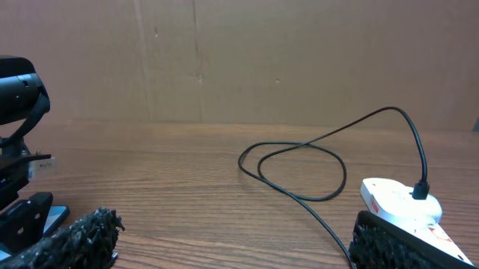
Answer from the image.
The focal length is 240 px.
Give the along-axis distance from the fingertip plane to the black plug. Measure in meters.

0.157 metres

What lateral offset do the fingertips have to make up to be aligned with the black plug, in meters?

right 0.212 metres

